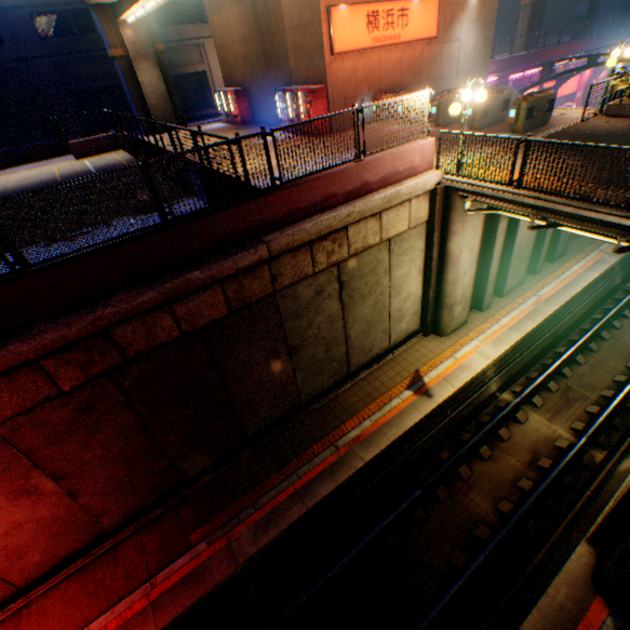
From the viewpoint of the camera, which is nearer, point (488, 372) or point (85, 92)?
point (488, 372)

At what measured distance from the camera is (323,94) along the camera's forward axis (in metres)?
15.7

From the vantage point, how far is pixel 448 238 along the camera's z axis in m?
11.0

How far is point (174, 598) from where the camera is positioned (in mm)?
8170

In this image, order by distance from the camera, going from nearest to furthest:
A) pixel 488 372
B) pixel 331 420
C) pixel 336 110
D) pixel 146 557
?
pixel 146 557 < pixel 331 420 < pixel 488 372 < pixel 336 110

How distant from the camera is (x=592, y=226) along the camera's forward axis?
7.95 m

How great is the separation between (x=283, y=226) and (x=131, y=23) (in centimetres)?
2235

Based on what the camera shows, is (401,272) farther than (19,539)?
Yes

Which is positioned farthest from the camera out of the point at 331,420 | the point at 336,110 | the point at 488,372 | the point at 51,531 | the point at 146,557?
the point at 336,110

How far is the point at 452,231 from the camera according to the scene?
35.7ft

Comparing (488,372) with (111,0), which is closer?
(488,372)

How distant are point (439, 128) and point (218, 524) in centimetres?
1682

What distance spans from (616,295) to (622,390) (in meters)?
6.49

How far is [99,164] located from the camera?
18.2 metres

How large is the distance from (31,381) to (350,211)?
7.61m

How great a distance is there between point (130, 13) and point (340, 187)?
1922cm

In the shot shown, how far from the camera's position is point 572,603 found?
7.13m

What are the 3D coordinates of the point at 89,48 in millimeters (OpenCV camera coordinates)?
(-18489, -21940, 28099)

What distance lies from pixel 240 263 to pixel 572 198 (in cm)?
758

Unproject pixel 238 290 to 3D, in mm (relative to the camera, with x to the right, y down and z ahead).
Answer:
(-1787, -598, 8117)

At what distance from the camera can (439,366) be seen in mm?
12429

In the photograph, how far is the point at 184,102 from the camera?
36280 millimetres

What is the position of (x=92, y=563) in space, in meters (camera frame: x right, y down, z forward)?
(-5.63, 6.28, 9.01)
